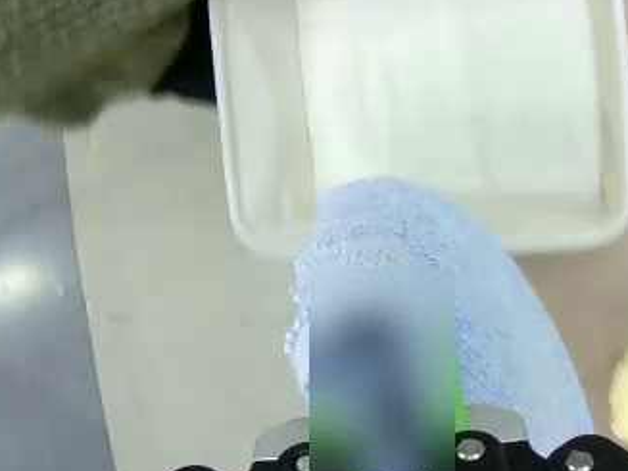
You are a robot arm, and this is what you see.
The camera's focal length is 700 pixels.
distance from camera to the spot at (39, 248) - 164.8 centimeters
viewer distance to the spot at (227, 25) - 48.7 centimeters
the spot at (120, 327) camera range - 161.2 centimeters
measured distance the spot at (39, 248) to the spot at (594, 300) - 142.8 centimeters
